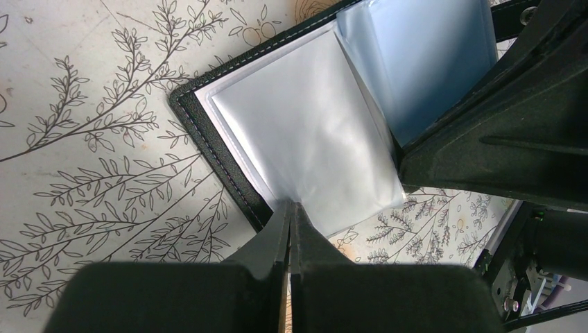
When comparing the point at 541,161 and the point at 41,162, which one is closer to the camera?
the point at 41,162

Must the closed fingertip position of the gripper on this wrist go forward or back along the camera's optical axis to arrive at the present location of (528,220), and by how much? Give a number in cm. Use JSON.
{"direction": "forward", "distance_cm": 14.4}

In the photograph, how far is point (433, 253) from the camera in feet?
0.743

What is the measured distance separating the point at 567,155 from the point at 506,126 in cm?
2.9

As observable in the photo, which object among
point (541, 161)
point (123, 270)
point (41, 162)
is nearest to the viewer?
point (123, 270)

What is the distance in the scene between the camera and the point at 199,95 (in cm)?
12.7

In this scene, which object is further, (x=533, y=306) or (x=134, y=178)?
(x=533, y=306)

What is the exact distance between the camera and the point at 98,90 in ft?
0.364

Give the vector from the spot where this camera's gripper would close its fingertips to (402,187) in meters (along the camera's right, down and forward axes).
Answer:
(0.057, -0.009, 0.004)

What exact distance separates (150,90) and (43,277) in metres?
0.078

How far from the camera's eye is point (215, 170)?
133 mm

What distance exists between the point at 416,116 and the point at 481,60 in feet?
0.130

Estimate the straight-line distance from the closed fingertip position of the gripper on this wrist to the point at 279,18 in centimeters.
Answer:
9.7

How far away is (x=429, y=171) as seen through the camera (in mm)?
127

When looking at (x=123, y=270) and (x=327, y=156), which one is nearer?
(x=123, y=270)

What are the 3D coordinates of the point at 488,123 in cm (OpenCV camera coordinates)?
(7.7, -1.8, 11.8)

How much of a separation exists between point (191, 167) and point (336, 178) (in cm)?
6.9

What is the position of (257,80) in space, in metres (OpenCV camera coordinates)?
(-0.017, -0.040, 0.133)

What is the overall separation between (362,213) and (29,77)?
0.149 metres

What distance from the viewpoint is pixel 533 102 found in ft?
0.373

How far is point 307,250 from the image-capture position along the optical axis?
85 millimetres

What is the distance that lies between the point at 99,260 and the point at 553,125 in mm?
184

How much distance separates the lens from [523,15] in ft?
0.471

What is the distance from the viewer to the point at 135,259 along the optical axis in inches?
4.65

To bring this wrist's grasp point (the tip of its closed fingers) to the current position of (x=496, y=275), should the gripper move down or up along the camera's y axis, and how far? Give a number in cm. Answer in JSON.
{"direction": "down", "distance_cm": 7.6}

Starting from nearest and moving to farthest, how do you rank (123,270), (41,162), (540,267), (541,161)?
1. (123,270)
2. (41,162)
3. (541,161)
4. (540,267)

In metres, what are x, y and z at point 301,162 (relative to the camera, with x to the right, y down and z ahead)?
(0.003, -0.003, 0.145)
